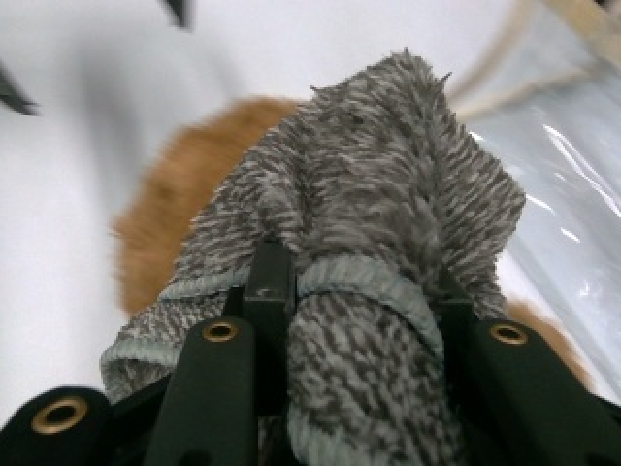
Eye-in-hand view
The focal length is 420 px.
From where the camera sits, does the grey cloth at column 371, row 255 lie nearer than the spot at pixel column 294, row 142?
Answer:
yep
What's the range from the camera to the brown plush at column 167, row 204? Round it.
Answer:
approx. 26 centimeters
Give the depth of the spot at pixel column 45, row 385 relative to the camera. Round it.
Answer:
approx. 21 centimeters
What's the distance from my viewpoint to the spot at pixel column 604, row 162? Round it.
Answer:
approx. 32 centimeters
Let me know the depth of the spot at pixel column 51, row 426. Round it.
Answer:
approx. 5 centimeters
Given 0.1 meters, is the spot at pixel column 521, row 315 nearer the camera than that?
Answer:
nope
